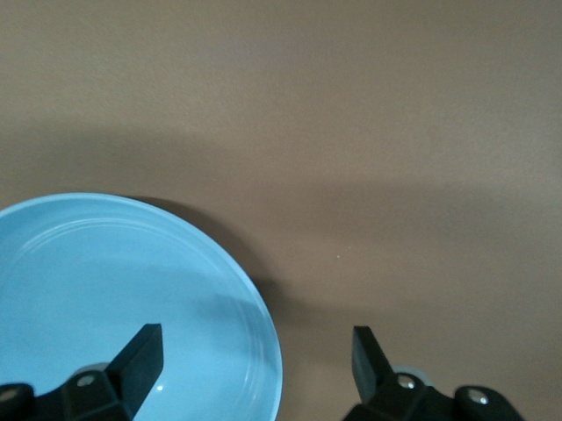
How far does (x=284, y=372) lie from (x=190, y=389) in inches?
2.30

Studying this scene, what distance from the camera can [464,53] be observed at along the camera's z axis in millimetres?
174

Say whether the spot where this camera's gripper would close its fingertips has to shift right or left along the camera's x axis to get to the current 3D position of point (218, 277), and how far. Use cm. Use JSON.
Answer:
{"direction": "left", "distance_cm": 2.6}

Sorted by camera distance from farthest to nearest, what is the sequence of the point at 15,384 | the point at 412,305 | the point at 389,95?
the point at 412,305 → the point at 389,95 → the point at 15,384

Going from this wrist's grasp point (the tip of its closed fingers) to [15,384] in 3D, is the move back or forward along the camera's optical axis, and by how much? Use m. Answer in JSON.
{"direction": "back", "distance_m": 0.051}

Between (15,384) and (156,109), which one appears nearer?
(15,384)

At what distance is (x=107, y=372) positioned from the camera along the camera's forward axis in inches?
4.45

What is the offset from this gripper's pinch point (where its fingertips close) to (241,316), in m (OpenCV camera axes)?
(-0.013, 0.000, 0.030)

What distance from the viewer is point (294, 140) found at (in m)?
0.185

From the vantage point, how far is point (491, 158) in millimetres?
183

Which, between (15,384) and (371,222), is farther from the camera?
(371,222)

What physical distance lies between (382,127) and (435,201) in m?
0.051

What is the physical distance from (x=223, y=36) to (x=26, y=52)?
0.106 m

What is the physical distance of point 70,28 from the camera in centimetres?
17.8

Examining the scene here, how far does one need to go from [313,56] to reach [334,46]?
0.012m

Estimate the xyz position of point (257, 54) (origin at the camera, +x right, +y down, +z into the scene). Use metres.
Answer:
(-0.013, -0.082, 0.177)

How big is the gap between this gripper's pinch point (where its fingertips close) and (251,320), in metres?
0.029

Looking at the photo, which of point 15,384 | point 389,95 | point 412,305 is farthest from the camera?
point 412,305

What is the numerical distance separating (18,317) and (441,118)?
0.267 metres

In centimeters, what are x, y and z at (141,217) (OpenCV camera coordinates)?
(-7.6, 0.3, 18.3)

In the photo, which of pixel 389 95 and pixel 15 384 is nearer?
pixel 15 384

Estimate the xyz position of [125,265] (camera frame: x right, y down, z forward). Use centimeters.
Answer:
(-9.1, 3.1, 19.4)

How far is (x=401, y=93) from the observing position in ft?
0.586

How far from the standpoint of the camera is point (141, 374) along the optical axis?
5.05 inches

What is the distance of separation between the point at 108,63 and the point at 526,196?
0.239m

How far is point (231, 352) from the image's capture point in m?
0.199

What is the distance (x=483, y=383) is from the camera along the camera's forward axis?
0.208 m
